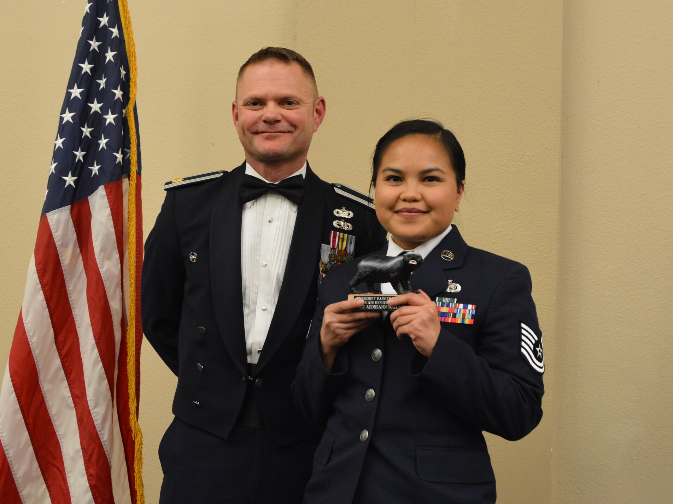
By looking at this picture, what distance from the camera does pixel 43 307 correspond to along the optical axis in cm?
201

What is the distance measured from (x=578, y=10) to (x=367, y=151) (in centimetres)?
92

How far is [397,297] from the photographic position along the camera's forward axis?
1.30 meters

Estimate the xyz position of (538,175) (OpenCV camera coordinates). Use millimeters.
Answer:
(737, -278, 2382)

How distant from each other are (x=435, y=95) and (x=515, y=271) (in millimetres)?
1221

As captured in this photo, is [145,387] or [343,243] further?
[145,387]

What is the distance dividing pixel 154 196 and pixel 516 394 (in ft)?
6.41

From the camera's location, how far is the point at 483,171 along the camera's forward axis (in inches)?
95.1

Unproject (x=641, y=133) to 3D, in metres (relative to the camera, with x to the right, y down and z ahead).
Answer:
(1.04, -0.40, 2.23)

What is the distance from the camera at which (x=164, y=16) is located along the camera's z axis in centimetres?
274

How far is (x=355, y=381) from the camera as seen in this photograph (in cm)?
142

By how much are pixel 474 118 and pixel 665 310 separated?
939mm

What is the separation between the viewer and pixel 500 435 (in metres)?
1.36

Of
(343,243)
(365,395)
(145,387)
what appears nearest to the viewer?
(365,395)

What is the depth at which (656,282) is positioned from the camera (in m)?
2.20

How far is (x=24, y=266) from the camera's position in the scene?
2756mm

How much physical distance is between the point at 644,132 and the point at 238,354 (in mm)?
1556

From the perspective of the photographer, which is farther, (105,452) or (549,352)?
(549,352)

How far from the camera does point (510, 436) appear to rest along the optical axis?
53.4 inches

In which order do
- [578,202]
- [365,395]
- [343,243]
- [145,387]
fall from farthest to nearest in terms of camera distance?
1. [145,387]
2. [578,202]
3. [343,243]
4. [365,395]

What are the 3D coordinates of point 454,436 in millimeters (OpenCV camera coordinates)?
(242, 379, 1346)

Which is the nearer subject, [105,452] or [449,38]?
[105,452]

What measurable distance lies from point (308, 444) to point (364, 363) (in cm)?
46
